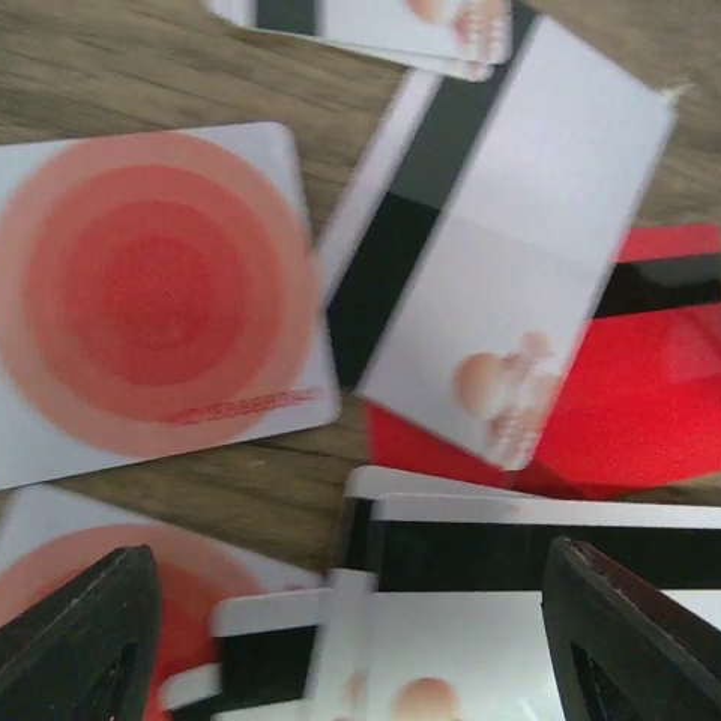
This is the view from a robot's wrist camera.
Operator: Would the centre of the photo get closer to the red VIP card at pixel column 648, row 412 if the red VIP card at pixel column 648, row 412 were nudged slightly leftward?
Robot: yes
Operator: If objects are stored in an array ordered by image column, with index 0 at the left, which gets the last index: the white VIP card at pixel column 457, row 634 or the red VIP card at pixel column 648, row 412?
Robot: the red VIP card
